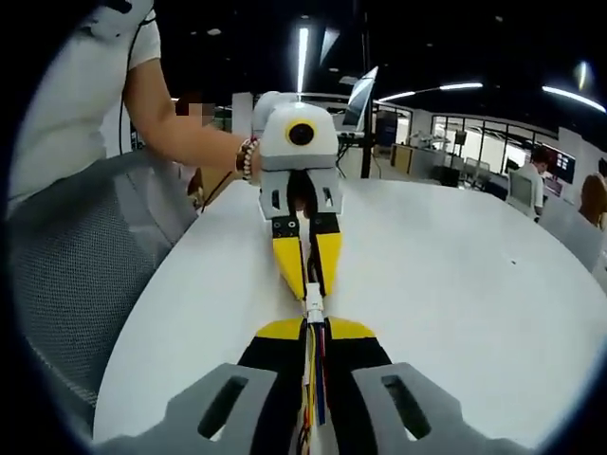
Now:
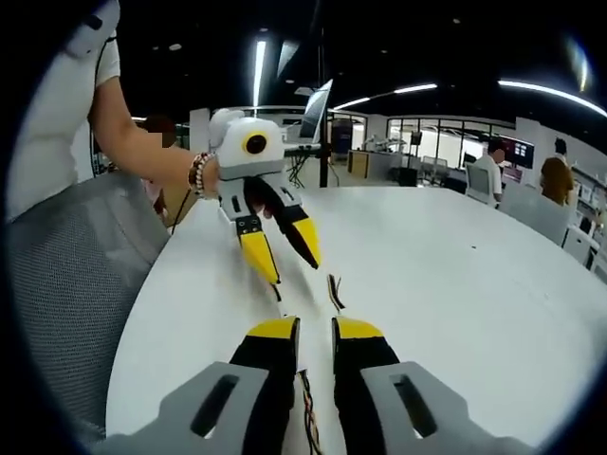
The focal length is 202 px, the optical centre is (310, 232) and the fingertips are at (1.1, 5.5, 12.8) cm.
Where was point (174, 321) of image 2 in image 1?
[186, 308]
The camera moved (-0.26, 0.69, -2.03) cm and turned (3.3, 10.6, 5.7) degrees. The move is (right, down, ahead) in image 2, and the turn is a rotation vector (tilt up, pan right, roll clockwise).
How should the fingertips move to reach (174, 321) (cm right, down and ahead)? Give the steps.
In image 1: (186, 308)
Lens distortion: too large to triangulate
Depth: about 16.5 cm
Right of the camera: about -14.9 cm
Down from the camera: about 9.7 cm
Offset = (right, down, depth) - fingertips = (-14.9, 9.7, 16.5) - (1.1, 5.5, 12.8) = (-16.0, 4.2, 3.7) cm
Would the fingertips close on that exact spot? no
